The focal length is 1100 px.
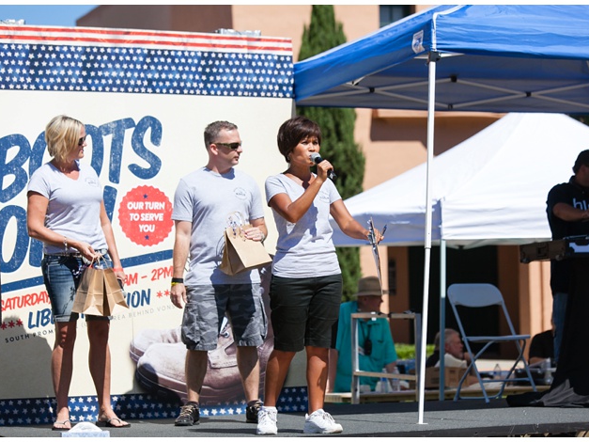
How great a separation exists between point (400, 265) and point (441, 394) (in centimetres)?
1049

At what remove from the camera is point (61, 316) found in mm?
6034

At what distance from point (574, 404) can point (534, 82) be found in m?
2.69

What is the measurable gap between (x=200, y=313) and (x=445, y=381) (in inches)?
188

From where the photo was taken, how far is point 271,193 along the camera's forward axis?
5640mm

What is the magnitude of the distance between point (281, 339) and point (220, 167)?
1.22 meters

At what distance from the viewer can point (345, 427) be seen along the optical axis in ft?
19.6

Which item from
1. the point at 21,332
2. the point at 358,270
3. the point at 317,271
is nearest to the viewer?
the point at 317,271

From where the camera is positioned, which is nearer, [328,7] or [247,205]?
[247,205]

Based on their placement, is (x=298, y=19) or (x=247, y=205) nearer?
(x=247, y=205)

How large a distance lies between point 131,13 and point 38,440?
1555 cm

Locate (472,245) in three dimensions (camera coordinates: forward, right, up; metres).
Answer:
(12.29, 2.00, -0.28)

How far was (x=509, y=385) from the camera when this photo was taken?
11206mm

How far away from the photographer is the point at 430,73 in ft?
19.8

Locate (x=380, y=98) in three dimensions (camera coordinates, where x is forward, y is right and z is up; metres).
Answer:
(8.66, 0.68, 0.97)

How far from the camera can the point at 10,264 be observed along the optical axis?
682 cm

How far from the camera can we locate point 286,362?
5680 millimetres

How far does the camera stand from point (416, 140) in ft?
56.6

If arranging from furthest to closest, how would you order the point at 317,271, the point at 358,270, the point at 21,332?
the point at 358,270 > the point at 21,332 > the point at 317,271

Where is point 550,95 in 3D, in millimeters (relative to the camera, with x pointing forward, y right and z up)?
(8807, 2055, 1005)

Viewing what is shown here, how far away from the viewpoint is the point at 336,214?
5891 millimetres

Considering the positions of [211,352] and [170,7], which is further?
[170,7]

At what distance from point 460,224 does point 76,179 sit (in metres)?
3.88
